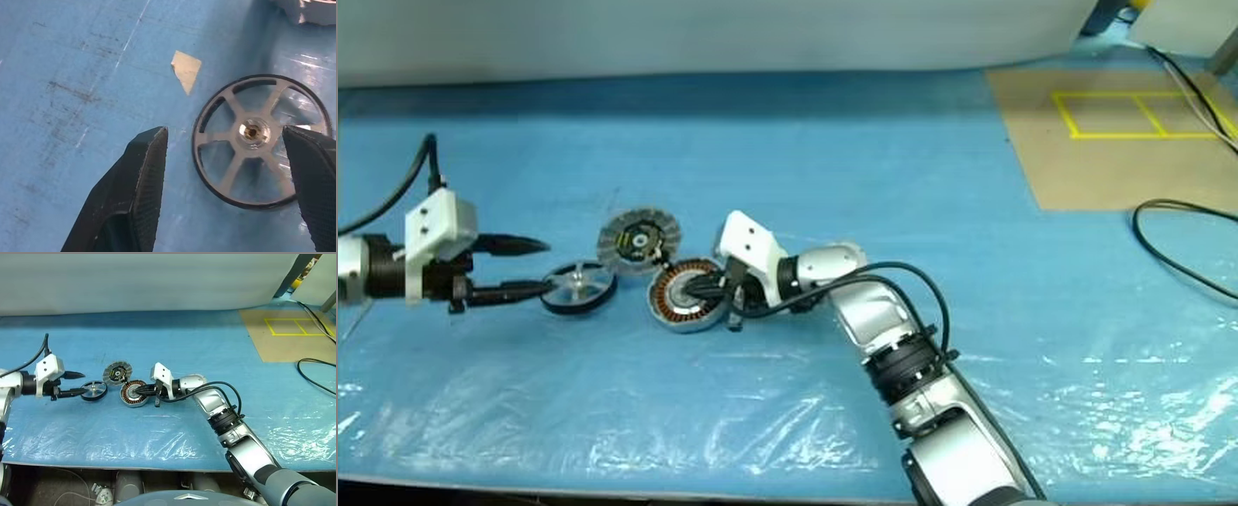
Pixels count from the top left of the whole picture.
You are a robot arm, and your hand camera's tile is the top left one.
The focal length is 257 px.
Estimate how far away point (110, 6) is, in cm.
23.2
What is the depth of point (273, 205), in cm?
16.0
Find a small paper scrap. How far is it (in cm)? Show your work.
Position in the image: (185, 70)
Edges: (172, 68), (196, 77)
Apparent span = sqrt((196 - 172)^2 + (77 - 68)^2) = 26 px
Real span: about 2.1 cm
Distance = focal length * real span / apparent span = 257 * 2.1 / 26 = 20.8 cm
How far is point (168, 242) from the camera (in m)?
0.17
